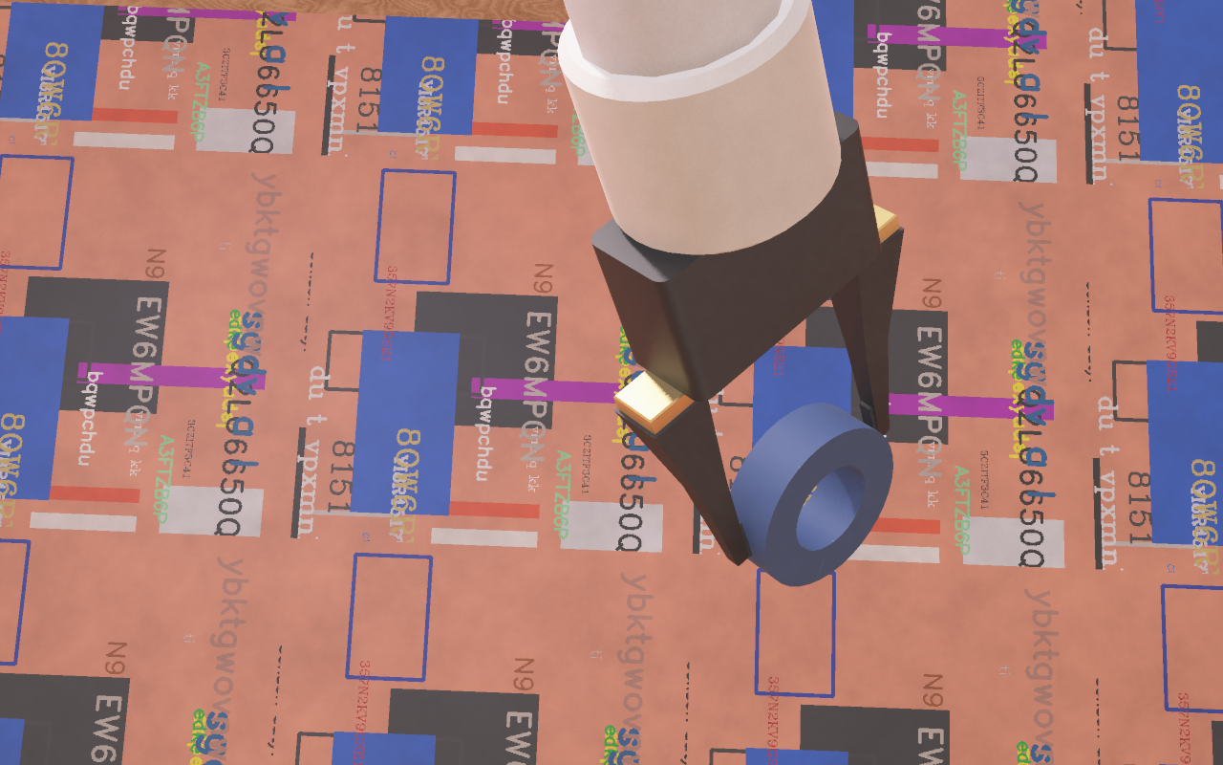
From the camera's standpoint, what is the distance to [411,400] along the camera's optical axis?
1387mm

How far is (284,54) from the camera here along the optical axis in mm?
1453

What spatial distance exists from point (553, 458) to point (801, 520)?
87.0cm

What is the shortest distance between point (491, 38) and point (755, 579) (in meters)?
0.578

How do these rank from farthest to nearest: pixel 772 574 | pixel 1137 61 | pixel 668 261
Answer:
pixel 1137 61
pixel 772 574
pixel 668 261

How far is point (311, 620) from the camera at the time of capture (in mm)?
1348

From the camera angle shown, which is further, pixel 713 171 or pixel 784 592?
pixel 784 592

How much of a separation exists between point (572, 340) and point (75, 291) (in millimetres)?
471

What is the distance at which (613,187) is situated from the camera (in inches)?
15.13

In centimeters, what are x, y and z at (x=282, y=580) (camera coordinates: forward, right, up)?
(135.4, -29.8, -18.0)

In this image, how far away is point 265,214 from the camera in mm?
1421

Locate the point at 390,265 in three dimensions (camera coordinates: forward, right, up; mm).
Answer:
(1412, -209, 111)

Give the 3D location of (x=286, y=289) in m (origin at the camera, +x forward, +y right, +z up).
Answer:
(1.407, -0.306, 0.088)

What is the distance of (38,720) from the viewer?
4.364 feet

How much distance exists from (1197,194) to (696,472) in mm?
1138

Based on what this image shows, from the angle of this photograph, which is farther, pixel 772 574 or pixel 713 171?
pixel 772 574

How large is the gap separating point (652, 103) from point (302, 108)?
1.151 m

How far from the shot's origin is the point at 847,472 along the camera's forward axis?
507mm

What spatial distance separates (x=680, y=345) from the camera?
1.318ft

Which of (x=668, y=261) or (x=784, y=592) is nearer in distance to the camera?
(x=668, y=261)

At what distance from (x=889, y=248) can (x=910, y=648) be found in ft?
3.126

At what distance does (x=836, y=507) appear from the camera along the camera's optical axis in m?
0.512

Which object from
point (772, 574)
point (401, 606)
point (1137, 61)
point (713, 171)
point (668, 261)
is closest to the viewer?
point (713, 171)
